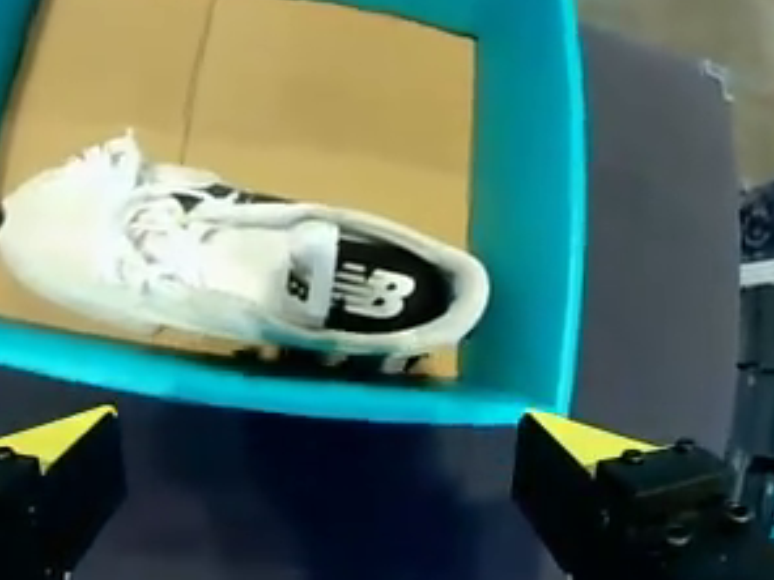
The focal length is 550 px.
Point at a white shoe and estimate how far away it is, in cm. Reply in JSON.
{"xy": [234, 270], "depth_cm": 26.3}
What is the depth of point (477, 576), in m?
0.354
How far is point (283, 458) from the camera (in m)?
0.352
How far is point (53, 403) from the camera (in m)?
0.335
